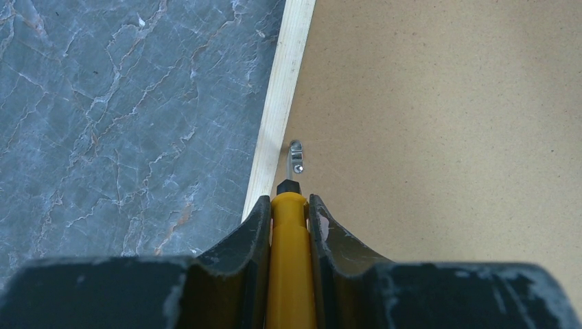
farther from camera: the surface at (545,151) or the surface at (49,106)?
The surface at (49,106).

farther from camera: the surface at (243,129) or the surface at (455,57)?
The surface at (243,129).

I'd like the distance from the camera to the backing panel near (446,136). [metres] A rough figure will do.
Around 0.19 metres.

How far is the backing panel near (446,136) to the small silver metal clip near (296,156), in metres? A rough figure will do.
Around 0.10 metres.

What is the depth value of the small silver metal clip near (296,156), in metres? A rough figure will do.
Around 0.20 metres.

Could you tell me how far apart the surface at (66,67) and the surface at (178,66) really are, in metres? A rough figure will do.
Around 0.08 metres.

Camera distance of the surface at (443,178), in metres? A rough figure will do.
Around 0.20 metres.

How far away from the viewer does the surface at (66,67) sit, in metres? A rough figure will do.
Around 0.21 metres.

